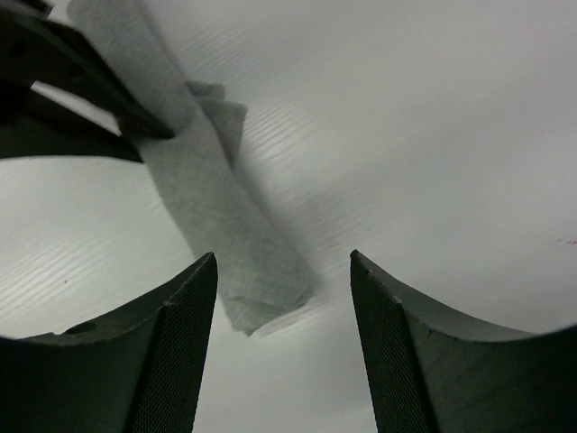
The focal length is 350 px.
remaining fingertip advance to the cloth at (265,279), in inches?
Still 1.2 inches.
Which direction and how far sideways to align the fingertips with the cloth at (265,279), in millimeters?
11 millimeters to the left or so.
